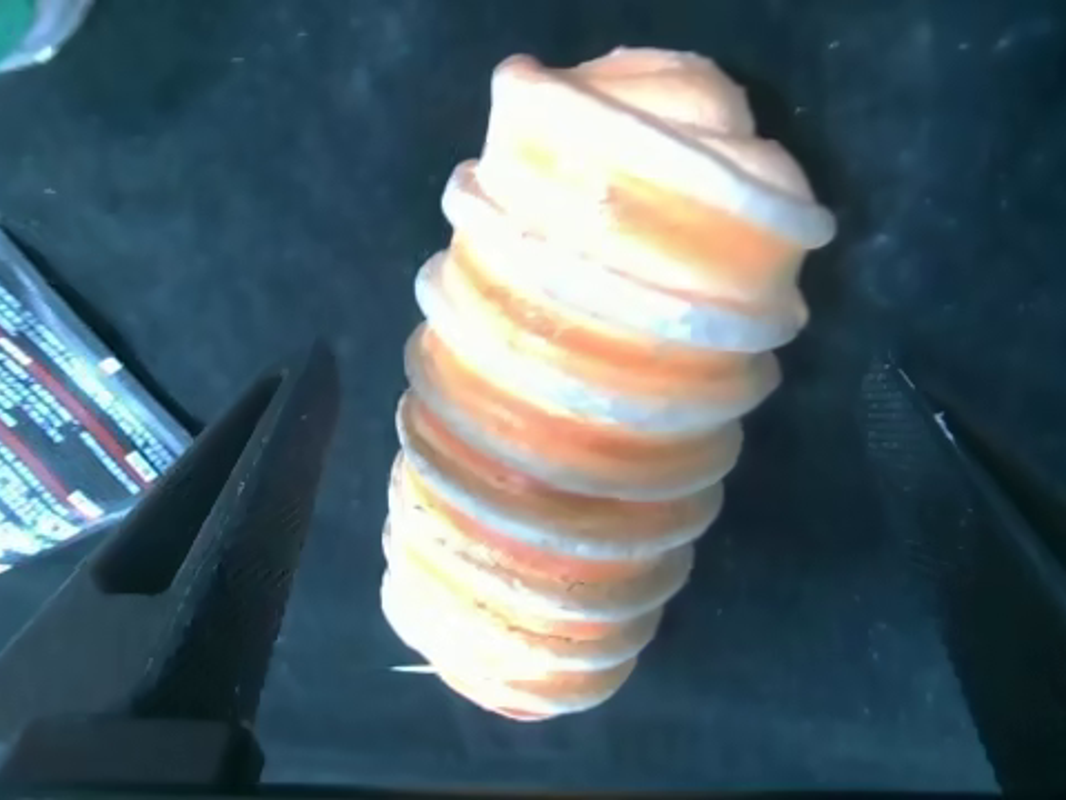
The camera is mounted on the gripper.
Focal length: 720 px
the ridged orange-and-cream bread roll at pixel column 609, row 296 depth value (mm): 101
the ridged orange-and-cream bread roll at pixel column 609, row 296 overall length (mm): 124
estimated width of the ridged orange-and-cream bread roll at pixel column 609, row 296 (mm): 59
